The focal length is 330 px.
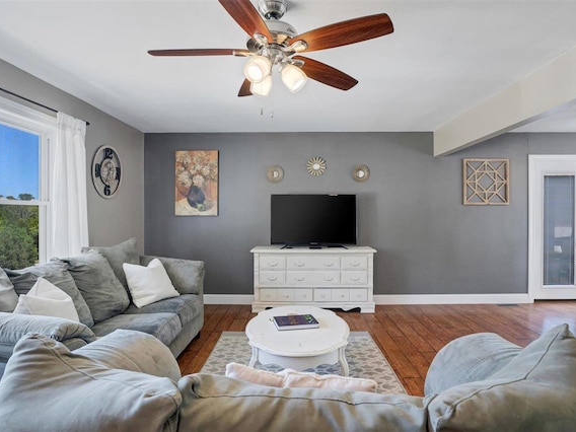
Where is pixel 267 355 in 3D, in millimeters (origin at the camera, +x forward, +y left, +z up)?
(2140, 133, -915)

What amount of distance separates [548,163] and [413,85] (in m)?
3.13

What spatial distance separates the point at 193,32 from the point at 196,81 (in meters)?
0.83

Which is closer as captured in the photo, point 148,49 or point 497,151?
point 148,49

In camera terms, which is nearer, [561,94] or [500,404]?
[500,404]

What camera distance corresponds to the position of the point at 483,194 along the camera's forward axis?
15.0 ft

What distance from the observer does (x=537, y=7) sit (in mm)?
1758

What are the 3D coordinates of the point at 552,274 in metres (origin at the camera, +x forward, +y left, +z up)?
(4.59, -3.83, -0.84)

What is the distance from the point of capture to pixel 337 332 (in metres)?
2.32

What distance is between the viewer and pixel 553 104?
93.6 inches

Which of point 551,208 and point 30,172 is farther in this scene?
point 551,208

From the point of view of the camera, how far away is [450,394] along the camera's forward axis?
0.67 metres

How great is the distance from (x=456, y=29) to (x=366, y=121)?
6.89 feet

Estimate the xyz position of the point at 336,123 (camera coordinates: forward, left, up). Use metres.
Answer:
(4.18, -0.63, 1.20)

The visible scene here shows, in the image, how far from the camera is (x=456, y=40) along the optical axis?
2100mm

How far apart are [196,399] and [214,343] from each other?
2775 mm

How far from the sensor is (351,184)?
4.64 m

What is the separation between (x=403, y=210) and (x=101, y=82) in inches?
152

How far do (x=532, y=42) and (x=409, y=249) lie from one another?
2.99m

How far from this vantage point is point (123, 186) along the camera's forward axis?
4.26 meters

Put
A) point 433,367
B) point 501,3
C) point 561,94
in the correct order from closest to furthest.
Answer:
point 433,367 → point 501,3 → point 561,94

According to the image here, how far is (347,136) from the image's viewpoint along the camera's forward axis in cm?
465

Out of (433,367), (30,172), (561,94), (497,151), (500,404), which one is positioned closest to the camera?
(500,404)
